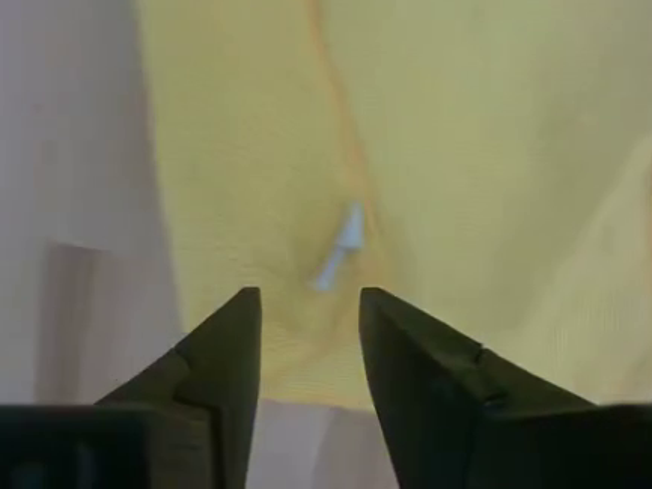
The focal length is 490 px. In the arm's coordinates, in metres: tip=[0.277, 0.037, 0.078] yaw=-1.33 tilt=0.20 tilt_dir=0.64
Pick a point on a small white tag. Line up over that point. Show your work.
Small white tag: pixel (339, 258)
Where the gripper would land: (307, 228)
Gap right in the image ≈ 0.012 m
Gap up in the image ≈ -0.012 m
Image right, in the arm's axes = (cos(yaw), sin(yaw)) = (cos(-1.33), sin(-1.33)) = (0.238, -0.971)
Image up, in the arm's axes = (-sin(yaw), cos(yaw)) = (0.971, 0.238)
Move = gap right * image right + gap up * image up = 0.012 * (0.238, -0.971) + (-0.012) * (0.971, 0.238) = (-0.009, -0.015) m
Target = tip + move = (0.277, 0.037) + (-0.009, -0.015) = (0.268, 0.022) m
Distance to move = sqrt((-0.009)^2 + (-0.015)^2) = 0.017 m
Lined up before the move (within 0.02 m)? 0.017 < 0.02, so yes
